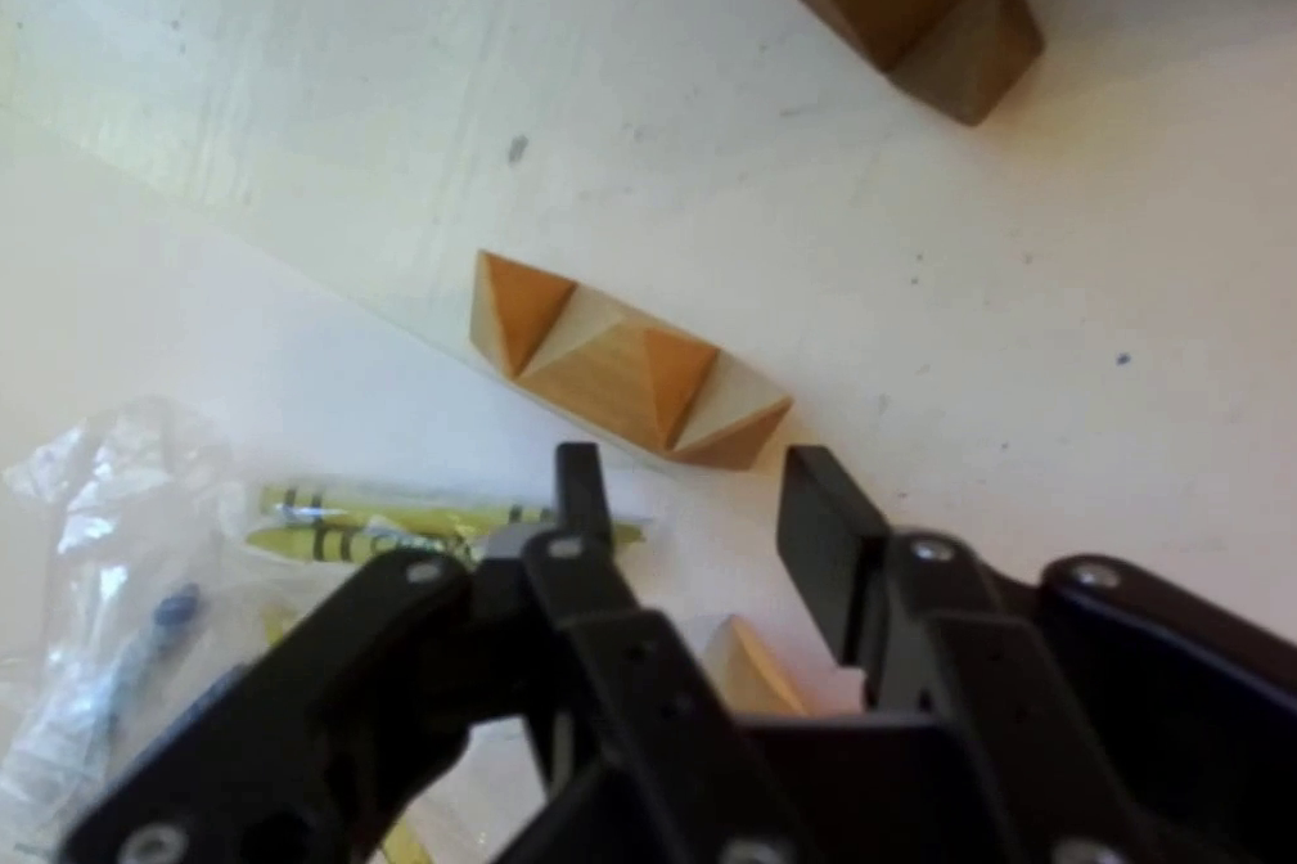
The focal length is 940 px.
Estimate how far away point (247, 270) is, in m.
0.213
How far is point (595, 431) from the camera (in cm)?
19.8
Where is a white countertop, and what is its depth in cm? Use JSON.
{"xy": [973, 350], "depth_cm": 17.7}
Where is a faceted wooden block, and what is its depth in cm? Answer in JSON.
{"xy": [631, 369], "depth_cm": 17.4}
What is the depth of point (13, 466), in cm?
23.8
